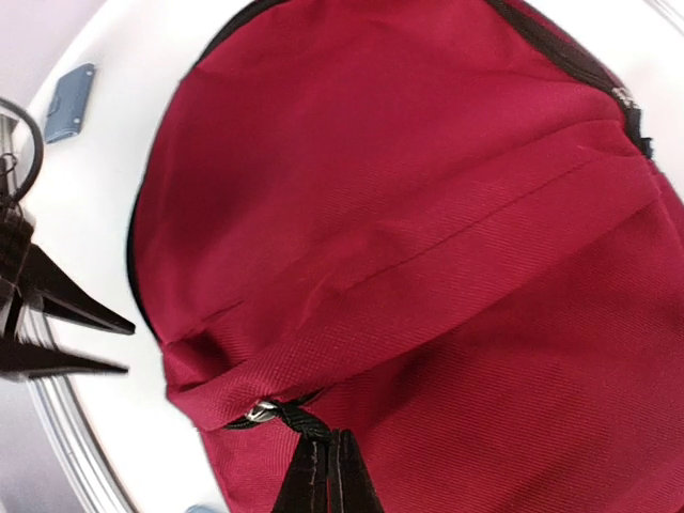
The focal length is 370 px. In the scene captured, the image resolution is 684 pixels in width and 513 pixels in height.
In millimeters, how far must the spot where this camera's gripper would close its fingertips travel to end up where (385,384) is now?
77

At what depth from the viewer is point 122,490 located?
0.302m

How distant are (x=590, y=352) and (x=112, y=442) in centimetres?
42.7

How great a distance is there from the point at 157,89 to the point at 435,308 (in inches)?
14.24

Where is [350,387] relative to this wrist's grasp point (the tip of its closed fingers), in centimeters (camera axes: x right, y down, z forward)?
(0.5, 1.0, 7.2)

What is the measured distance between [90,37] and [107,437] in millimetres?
563

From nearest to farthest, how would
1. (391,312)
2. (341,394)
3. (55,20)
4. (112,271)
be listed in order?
(391,312) → (341,394) → (112,271) → (55,20)

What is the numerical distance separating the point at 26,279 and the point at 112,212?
0.205 m

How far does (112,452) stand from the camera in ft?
1.021

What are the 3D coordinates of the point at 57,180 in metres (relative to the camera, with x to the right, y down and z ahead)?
(-0.366, -0.102, 0.385)

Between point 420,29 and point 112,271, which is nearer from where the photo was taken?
point 420,29

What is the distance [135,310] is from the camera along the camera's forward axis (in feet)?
1.018

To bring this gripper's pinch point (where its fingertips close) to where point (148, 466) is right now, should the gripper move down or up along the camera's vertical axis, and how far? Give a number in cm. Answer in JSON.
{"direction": "down", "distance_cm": 15.7}

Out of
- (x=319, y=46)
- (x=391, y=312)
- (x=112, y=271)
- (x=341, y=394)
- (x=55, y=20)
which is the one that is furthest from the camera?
(x=55, y=20)

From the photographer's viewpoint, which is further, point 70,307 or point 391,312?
point 70,307

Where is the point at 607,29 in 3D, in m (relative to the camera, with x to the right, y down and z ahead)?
(0.222, -0.185, 0.201)

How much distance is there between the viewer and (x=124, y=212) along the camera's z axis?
0.328 metres

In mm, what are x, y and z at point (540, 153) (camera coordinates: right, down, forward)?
(96, -49, 150)

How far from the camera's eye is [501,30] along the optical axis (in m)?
0.186

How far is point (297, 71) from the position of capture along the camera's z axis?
0.214 metres

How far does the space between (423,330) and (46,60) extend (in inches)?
27.69

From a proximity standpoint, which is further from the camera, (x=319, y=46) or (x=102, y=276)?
(x=102, y=276)

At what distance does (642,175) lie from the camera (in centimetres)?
13.9

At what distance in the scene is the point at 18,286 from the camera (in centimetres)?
16.1

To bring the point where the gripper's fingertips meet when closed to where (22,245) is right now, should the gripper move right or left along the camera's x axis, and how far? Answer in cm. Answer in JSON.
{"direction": "left", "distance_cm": 15.9}

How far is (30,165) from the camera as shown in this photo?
1.381 ft

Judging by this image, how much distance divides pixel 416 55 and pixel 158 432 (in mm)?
370
